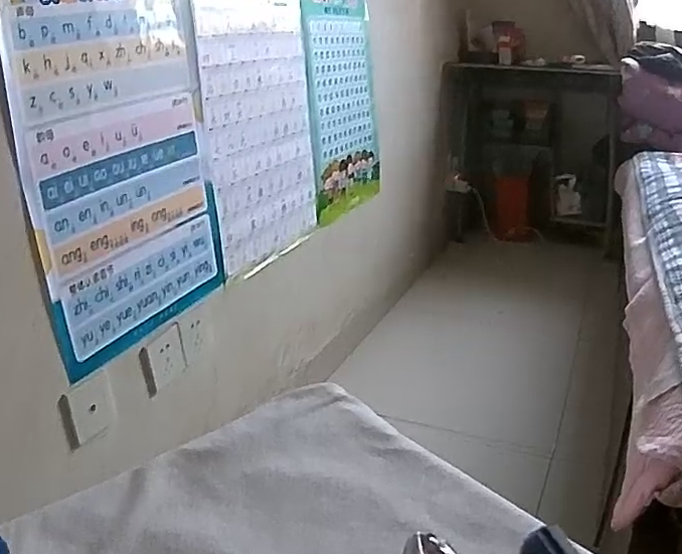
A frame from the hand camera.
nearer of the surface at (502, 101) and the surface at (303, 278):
surface at (303, 278)
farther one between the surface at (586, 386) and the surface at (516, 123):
surface at (516, 123)
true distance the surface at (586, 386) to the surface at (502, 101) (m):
1.44
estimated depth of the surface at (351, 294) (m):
1.64
